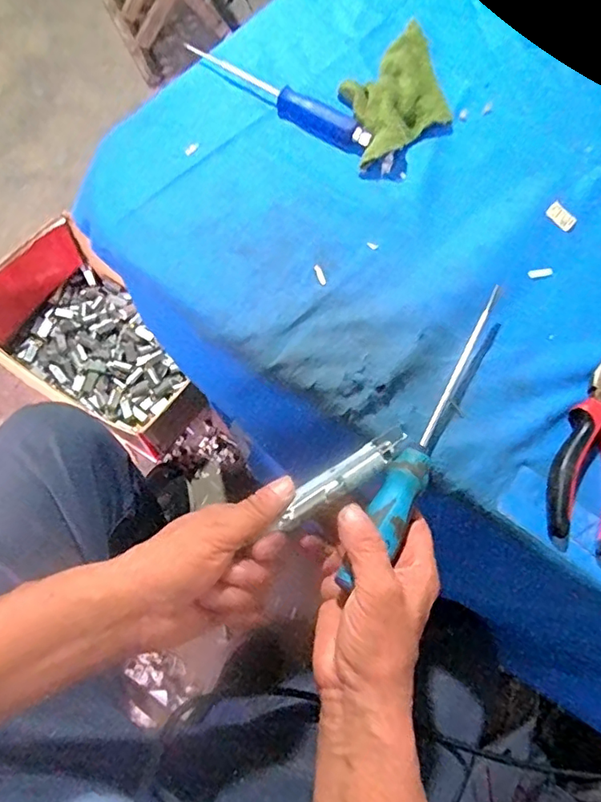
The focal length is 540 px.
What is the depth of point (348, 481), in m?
0.358
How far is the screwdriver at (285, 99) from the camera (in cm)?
48.6
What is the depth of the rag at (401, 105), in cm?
49.3
